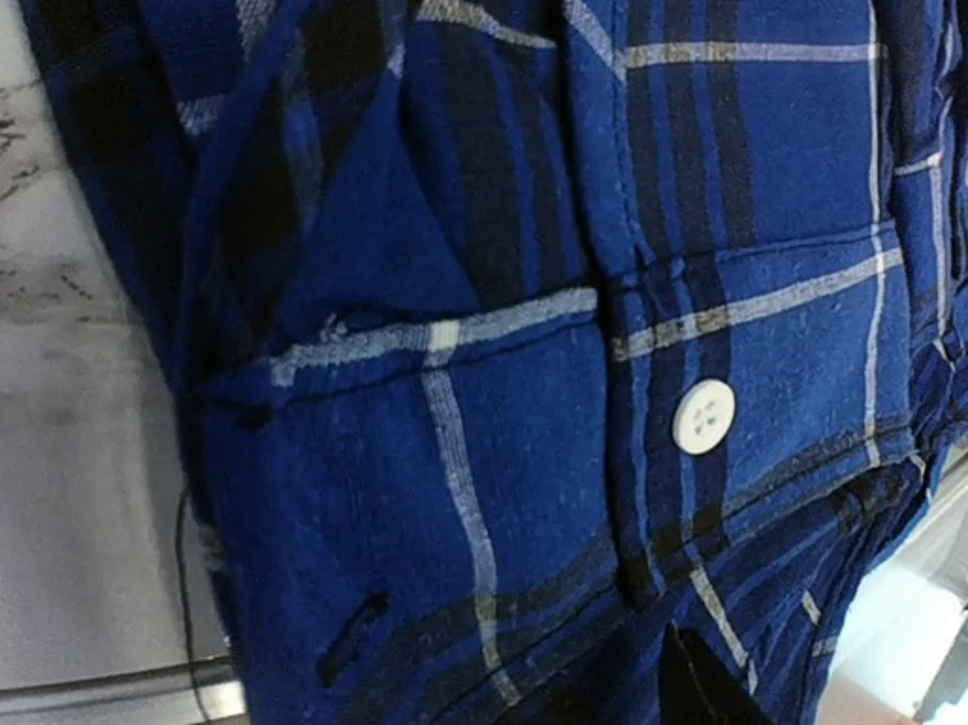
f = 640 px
How much do the fingers need to go left or right to get in line with the blue cloth near (x=671, y=208)? Reply in plain English.

My estimate is 1.9 cm right.

From the tips of the fingers, how far forward along the approach axis is the blue cloth near (x=671, y=208)? Reply in plain English.

Around 2.4 cm forward.

Measure how far the blue cloth near (x=671, y=208) sits above or below the gripper's centerline in the wrist view. Reply in plain English.

Nudge it 6.7 cm up.

